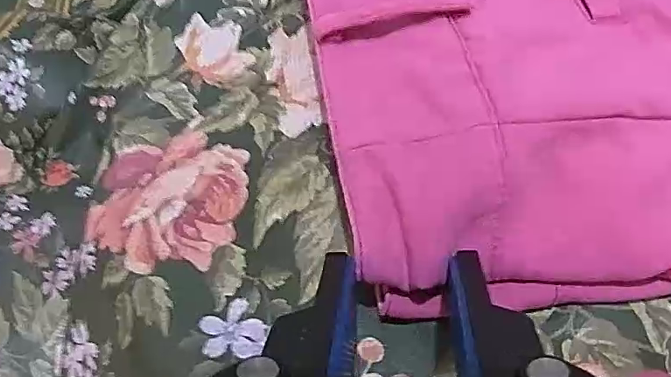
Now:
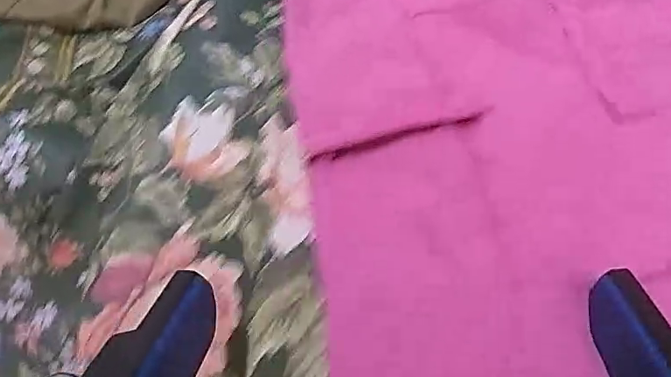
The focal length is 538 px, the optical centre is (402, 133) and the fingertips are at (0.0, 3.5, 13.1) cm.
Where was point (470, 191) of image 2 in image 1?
[462, 68]
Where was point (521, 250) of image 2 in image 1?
[508, 114]
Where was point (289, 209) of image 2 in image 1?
[295, 102]
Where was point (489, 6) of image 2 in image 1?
out of view
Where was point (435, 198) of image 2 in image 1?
[432, 71]
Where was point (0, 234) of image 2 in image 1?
out of view
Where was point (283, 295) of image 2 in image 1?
[291, 170]
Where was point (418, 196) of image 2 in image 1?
[419, 75]
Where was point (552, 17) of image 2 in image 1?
out of view
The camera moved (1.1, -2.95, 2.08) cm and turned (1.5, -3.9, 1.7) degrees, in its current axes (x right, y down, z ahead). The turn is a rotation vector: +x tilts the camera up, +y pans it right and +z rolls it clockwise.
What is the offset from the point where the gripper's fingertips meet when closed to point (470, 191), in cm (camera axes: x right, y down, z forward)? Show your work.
Match in image 1: (462, 68)
Lens distortion: small
Without the rotation = (462, 68) rotated by (-1.5, 3.9, -1.7) degrees = (497, 79)
Disparity in y = 79 − 191 = -112 px
Pixels from centre = 79 − 133 = -54 px
Depth = (focal length × move down − pixels from centre × move ahead) ÷ disparity = (538 × (-2.95) − (-54) × 2.08) ÷ (-112) = (-1587.1 − (-112.32)) ÷ (-112) = -1474.78 ÷ (-112) = 13.2 cm
Right of the camera = (x − centre x) × depth ÷ focal length = (470 − 402) × 13.2 ÷ 538 = 1.7 cm
Down from the camera = (y − centre y) × depth ÷ focal length = (191 − 133) × 13.2 ÷ 538 = 1.4 cm
From the fingertips = (right, down, depth) − fingertips = (1.7, 1.4, 13.2) − (0.0, 3.5, 13.1) = (1.7, -2.1, 0.1) cm
If I closed now, would that point be between the fingertips? no
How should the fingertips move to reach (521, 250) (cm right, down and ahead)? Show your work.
Match in image 1: (508, 114)
Lens distortion: small
Without the rotation = (508, 114) rotated by (-1.5, 3.9, -1.7) degrees = (546, 124)
Disparity in y = 124 − 250 = -126 px
Pixels from centre = 124 − 133 = -9 px
Depth = (focal length × move down − pixels from centre × move ahead) ÷ disparity = (538 × (-2.95) − (-9) × 2.08) ÷ (-126) = (-1587.1 − (-18.72)) ÷ (-126) = -1568.38 ÷ (-126) = 12.4 cm
Right of the camera ≈ 2.9 cm
Down from the camera ≈ 2.8 cm
From the fingertips = (right, down, depth) − fingertips = (2.9, 2.8, 12.4) − (0.0, 3.5, 13.1) = (2.9, -0.7, -0.7) cm
If I closed now, would that point be between the fingertips? maybe
